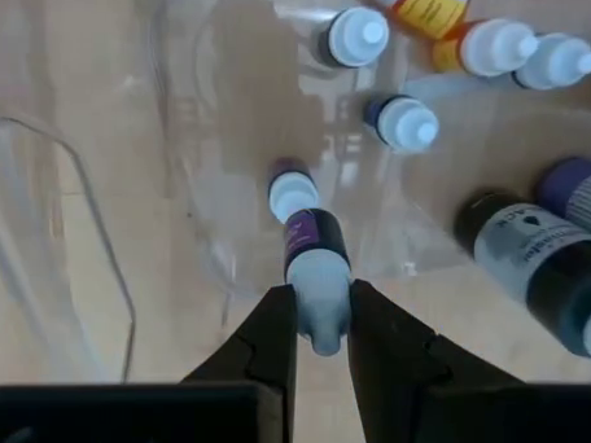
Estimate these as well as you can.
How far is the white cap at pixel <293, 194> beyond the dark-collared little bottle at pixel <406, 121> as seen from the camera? 2.4 centimeters
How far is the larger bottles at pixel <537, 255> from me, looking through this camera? 14.7 centimeters
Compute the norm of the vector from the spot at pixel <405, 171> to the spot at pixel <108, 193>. 13.2 centimeters
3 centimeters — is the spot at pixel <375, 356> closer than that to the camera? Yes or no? No
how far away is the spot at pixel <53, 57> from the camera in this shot 15.9 centimeters
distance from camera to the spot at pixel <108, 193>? 18.1 centimeters
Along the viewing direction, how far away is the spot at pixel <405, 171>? 19.1 centimeters
